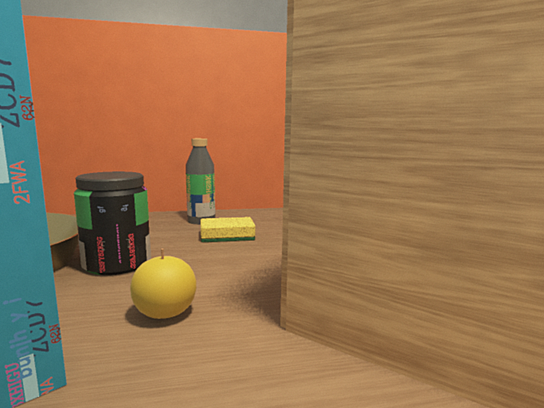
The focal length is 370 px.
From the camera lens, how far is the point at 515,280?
23.4cm

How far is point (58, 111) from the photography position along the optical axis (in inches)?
41.34

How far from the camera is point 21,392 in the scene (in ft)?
0.822

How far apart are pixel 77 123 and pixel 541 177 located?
1.130 meters

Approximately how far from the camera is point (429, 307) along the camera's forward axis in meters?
0.268

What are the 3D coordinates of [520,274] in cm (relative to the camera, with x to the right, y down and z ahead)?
(15.6, 4.4, 23.2)

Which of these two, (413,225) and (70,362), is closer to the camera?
(413,225)

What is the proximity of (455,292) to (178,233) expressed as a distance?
1.625 feet

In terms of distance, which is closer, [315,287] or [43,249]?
[43,249]

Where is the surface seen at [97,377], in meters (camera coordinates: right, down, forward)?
(-0.132, 0.131, 0.280)

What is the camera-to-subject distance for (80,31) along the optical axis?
3.351ft

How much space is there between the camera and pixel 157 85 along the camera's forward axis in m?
1.090

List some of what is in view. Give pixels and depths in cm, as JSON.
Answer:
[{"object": "bottle", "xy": [200, 183], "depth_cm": 69.7}, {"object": "jar", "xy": [112, 221], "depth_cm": 45.1}, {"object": "sponge", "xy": [227, 229], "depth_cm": 60.6}]

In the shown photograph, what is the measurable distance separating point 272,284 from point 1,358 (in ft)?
0.894

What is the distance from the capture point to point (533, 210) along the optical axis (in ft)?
0.733

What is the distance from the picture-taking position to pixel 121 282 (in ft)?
1.471

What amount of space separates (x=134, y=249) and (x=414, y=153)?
0.361 metres

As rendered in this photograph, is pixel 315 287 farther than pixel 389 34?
Yes
